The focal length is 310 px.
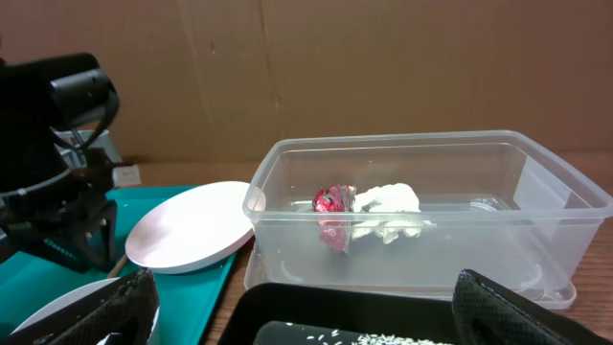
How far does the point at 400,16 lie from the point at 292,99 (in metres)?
0.230

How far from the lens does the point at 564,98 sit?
0.519 m

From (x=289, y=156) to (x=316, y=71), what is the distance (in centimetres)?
21.0

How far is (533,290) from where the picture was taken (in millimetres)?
277

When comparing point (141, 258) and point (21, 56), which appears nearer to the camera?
point (141, 258)

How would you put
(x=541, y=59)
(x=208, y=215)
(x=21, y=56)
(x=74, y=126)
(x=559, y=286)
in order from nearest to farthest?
(x=559, y=286)
(x=74, y=126)
(x=208, y=215)
(x=541, y=59)
(x=21, y=56)

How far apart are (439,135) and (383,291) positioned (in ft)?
0.720

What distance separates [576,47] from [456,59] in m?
0.175

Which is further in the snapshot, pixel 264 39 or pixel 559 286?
pixel 264 39

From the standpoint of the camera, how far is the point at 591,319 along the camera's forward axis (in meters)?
0.264

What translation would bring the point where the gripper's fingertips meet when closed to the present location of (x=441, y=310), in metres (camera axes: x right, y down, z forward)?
(0.110, 0.077, 0.153)

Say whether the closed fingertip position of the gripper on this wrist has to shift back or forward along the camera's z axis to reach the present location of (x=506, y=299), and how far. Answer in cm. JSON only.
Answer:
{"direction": "back", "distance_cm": 2.2}

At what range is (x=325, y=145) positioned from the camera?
422 millimetres

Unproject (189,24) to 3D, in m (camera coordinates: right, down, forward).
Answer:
(-0.206, -0.263, 0.554)

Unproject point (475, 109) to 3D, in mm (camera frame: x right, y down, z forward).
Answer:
(306, -110, 550)

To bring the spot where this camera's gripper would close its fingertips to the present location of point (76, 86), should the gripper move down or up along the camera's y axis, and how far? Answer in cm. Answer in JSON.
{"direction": "up", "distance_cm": 11.5}

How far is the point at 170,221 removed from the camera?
1.465 feet

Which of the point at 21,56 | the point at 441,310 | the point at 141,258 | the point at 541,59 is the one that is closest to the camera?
the point at 441,310

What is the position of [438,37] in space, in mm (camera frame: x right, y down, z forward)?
(221, -219, 507)

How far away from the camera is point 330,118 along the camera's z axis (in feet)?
1.957

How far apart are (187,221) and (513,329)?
0.439 meters

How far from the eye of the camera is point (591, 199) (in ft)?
0.827

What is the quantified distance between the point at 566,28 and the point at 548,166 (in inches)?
12.30

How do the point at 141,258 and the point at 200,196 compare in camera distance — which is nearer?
the point at 141,258

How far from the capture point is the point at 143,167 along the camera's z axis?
687 mm

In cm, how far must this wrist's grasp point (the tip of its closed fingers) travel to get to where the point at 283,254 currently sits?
21.6

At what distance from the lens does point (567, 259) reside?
260 mm
